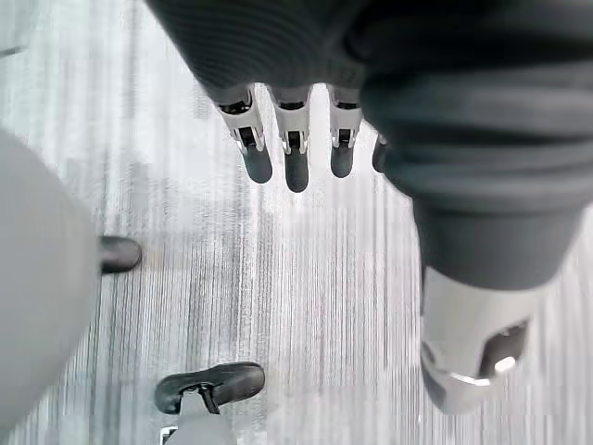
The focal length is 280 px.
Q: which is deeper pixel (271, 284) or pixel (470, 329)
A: pixel (271, 284)
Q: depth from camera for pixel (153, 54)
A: 55.1 centimetres
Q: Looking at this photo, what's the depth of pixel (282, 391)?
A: 57.3 centimetres
